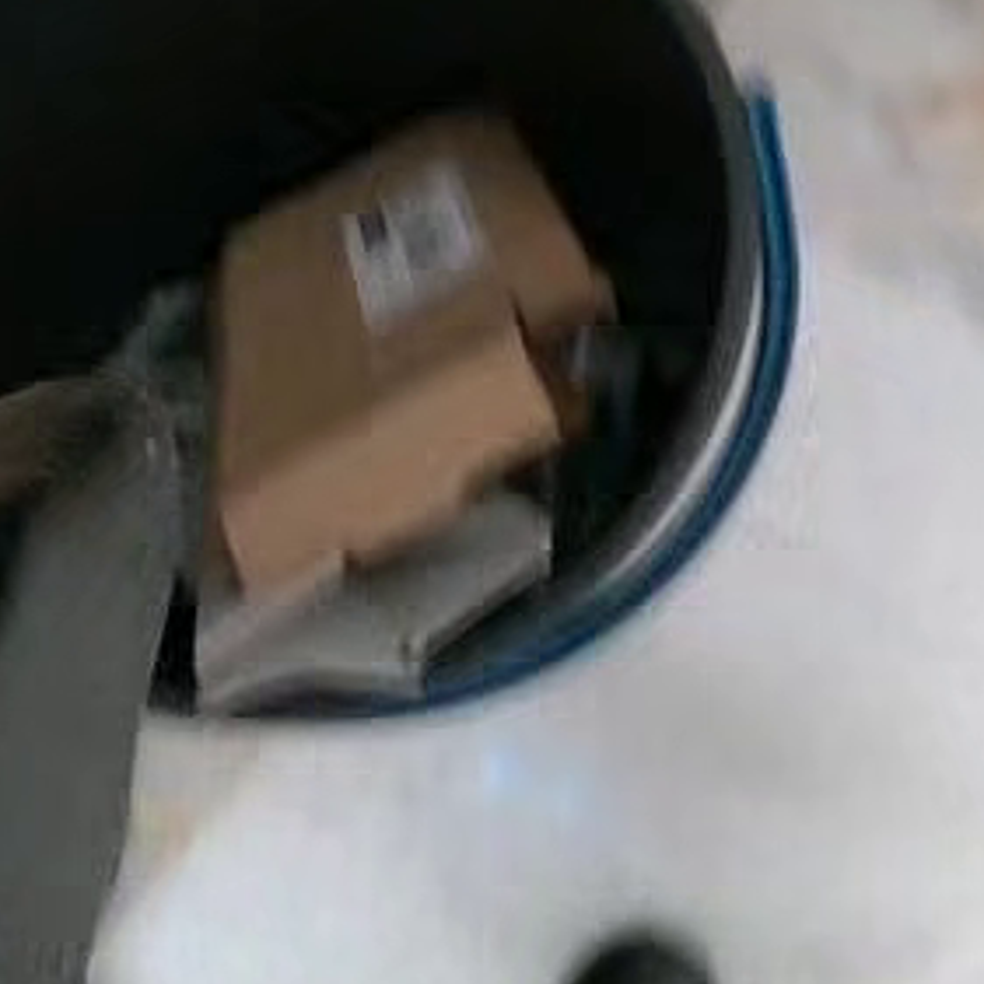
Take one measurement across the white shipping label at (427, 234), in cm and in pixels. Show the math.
Physical span ~ 4.8 cm
Edges: (356, 276), (471, 209)
Span in the image = sqrt((471 - 356)**2 + (276 - 209)**2) = 133 px
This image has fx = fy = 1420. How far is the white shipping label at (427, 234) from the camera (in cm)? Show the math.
Depth = focal length * physical span / span in the image = 1420 * 4.8 / 133 = 51.2 cm
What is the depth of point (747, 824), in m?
0.648
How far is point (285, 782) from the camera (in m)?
0.680
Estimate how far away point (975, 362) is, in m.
0.677
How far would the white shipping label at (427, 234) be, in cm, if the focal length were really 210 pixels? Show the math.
Depth = focal length * physical span / span in the image = 210 * 4.8 / 133 = 7.6 cm
